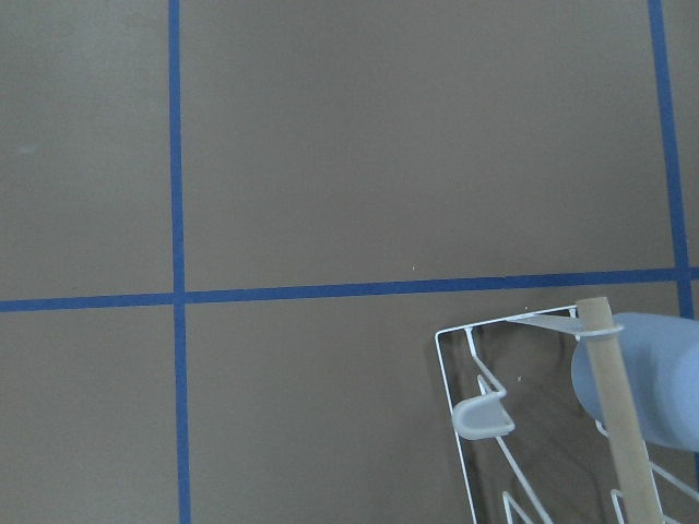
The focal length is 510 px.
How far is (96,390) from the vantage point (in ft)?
1.433

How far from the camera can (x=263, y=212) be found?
429mm

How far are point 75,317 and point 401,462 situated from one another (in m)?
0.305

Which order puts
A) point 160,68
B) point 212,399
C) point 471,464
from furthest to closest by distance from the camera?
point 160,68 → point 212,399 → point 471,464

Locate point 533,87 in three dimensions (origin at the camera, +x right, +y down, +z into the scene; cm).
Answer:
(14.8, -14.2, 40.8)

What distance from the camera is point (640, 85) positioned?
15.64 inches

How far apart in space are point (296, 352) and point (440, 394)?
0.121 m

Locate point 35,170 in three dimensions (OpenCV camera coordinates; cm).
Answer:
(-28.6, -8.5, 46.0)

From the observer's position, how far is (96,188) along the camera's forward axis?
1.478 feet

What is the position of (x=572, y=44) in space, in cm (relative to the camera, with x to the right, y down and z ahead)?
(17.9, -17.7, 40.6)

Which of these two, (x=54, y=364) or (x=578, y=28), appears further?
(x=54, y=364)

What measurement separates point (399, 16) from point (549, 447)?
0.367m

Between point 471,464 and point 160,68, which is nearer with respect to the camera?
point 471,464

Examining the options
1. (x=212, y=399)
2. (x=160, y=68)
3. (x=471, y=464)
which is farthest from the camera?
(x=160, y=68)

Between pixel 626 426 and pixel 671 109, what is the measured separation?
0.289m

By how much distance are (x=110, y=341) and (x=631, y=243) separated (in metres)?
0.434

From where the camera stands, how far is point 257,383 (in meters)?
0.419

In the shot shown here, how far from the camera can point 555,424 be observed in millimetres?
385

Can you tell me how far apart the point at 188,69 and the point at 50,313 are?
0.248m

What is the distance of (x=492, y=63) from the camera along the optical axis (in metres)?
0.414

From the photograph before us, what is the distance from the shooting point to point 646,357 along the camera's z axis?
0.847 ft

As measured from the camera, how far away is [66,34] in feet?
1.529

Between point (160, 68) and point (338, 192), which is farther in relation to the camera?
point (160, 68)
